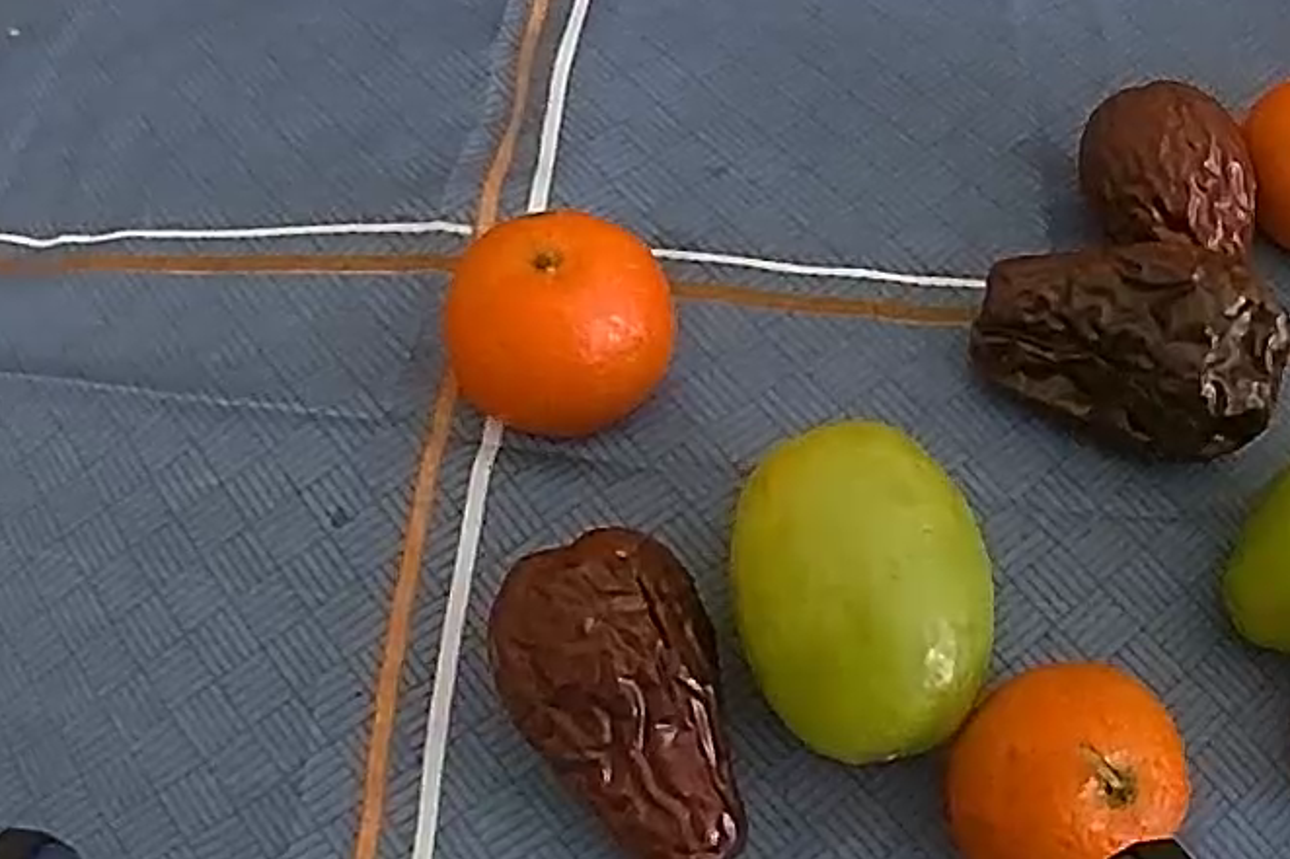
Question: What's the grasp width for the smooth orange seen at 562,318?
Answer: 1.5 inches or so.

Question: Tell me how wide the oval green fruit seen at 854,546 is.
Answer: Looks like 1.5 inches.

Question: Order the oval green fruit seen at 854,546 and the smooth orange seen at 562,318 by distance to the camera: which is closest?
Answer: The closer one is the oval green fruit.

